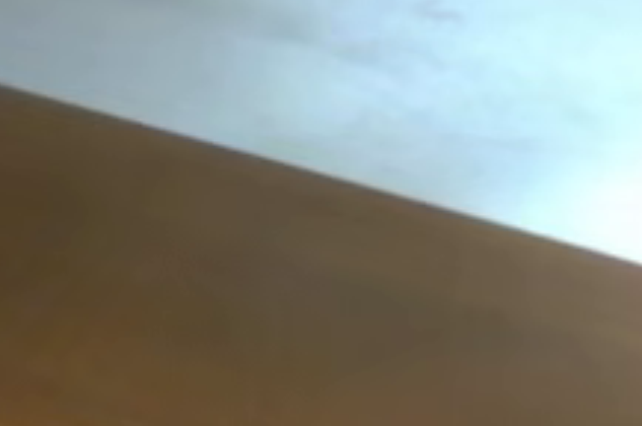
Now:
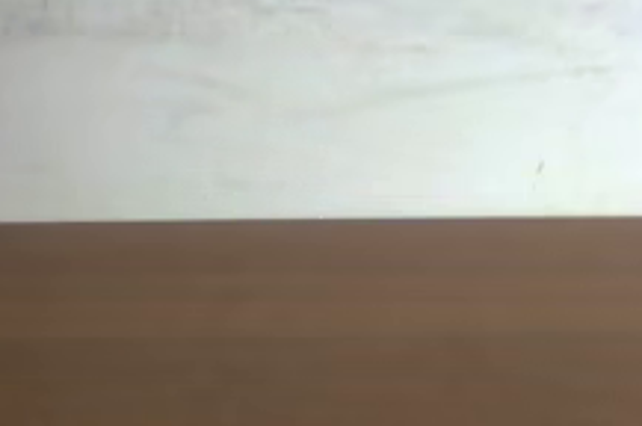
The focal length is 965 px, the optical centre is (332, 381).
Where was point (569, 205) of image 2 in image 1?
[602, 245]
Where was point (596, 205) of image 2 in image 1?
[620, 250]
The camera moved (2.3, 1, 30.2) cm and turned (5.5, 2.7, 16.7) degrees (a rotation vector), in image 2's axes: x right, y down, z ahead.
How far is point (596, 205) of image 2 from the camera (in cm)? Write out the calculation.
Match in image 1: (620, 250)
Lens distortion: small
Corrected for the turn = (620, 250) rotated by (-5.5, -2.7, -16.7) degrees = (533, 274)
Disparity in y = 274 − 205 = 69 px
Pixels from centre = 274 − 381 = -107 px
Depth = (focal length × move down − pixels from centre × move ahead) ÷ disparity = (965 × 1 − (-107) × 30.2) ÷ 69 = (965 − (-3231.4)) ÷ 69 = 4196.4 ÷ 69 = 60.8 cm
